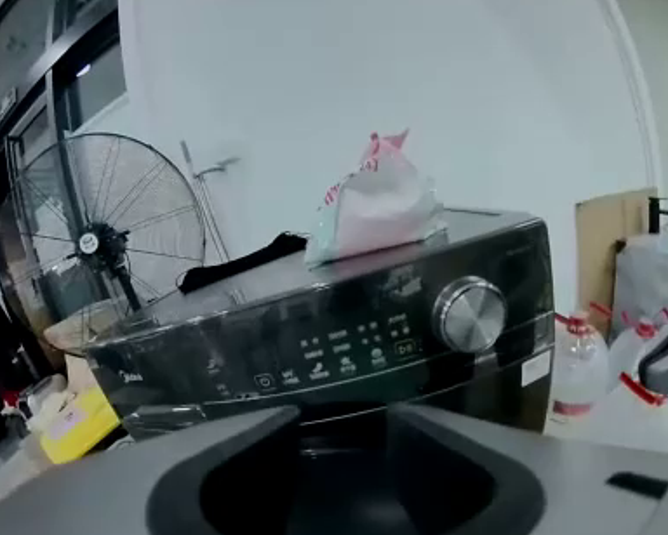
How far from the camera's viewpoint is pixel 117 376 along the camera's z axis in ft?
0.90

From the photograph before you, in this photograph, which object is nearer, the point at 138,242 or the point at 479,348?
the point at 479,348

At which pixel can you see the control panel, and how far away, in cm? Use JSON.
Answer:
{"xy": [320, 350], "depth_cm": 22.9}

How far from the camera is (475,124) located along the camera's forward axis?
841 mm

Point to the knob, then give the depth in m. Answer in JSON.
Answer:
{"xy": [470, 310], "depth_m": 0.198}

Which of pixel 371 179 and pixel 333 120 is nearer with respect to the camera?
pixel 371 179

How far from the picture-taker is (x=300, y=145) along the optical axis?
35.84 inches

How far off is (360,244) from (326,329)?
0.283ft

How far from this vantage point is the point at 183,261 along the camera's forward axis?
3.321ft

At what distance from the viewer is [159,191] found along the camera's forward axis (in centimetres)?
96.4

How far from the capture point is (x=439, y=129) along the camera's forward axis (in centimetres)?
85.7

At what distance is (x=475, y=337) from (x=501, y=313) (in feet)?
0.10

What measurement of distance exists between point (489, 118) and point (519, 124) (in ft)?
0.44

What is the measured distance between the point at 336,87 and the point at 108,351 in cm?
100.4

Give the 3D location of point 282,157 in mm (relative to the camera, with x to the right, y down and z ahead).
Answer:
(-189, -409, 924)

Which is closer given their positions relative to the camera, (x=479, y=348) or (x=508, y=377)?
(x=479, y=348)

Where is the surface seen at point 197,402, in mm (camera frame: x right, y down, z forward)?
(-157, 153, 258)

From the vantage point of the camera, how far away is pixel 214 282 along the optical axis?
434 millimetres

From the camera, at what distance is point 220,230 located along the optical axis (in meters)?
0.99
